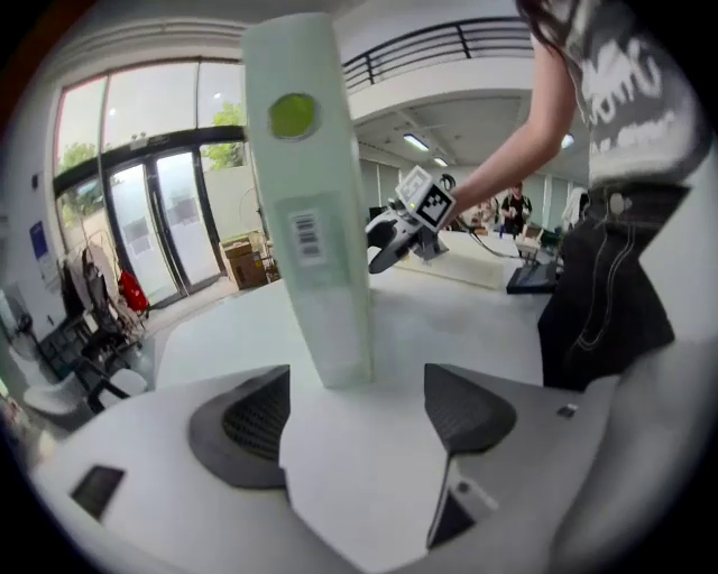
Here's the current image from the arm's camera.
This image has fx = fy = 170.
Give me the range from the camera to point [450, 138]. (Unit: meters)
3.23
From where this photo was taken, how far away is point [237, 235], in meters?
2.62
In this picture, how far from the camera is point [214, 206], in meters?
2.18
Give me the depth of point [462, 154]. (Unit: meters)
4.15
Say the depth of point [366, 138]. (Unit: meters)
3.51
